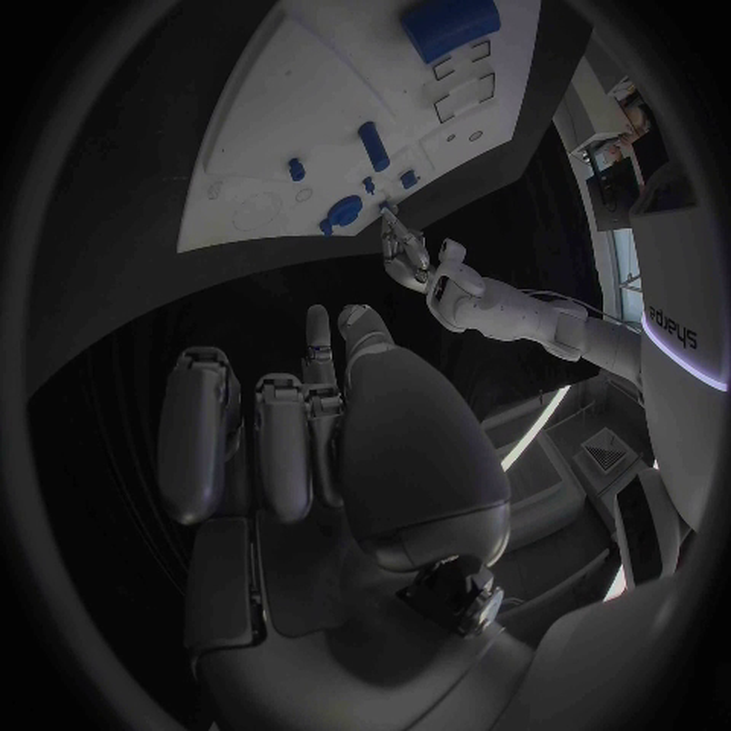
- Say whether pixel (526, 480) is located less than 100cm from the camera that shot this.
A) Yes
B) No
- B)
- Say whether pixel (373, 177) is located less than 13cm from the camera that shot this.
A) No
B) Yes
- A)
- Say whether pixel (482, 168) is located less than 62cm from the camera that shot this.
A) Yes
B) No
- A)
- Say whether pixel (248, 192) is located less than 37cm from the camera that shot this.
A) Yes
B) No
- A)
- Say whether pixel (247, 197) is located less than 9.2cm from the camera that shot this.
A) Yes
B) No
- B)
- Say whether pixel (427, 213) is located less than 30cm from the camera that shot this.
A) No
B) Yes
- A)
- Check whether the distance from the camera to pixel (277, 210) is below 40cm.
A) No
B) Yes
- B)
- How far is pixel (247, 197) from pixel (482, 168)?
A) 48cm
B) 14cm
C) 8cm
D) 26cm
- A)
